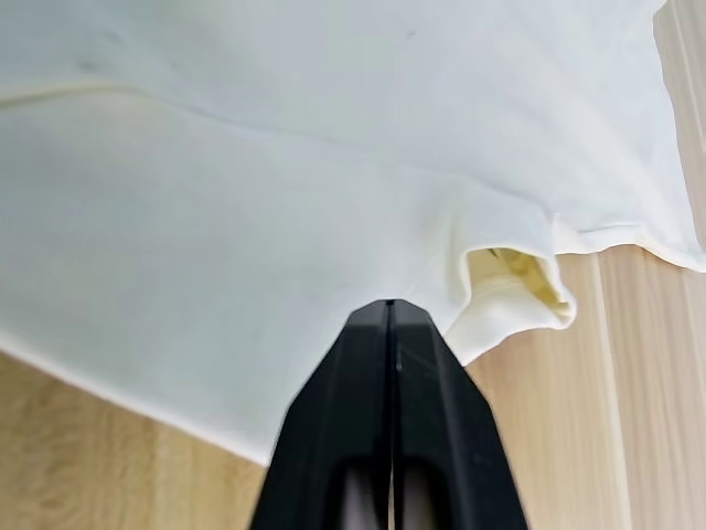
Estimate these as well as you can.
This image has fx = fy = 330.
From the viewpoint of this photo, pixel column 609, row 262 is 21.7 centimeters away.
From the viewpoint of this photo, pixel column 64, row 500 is 8.3 centimeters away.
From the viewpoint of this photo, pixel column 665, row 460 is 22.0 centimeters away.
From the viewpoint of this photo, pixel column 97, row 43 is 10.6 centimeters away.
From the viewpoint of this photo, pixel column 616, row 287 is 21.7 centimeters away.
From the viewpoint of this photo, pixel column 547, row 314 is 16.3 centimeters away.
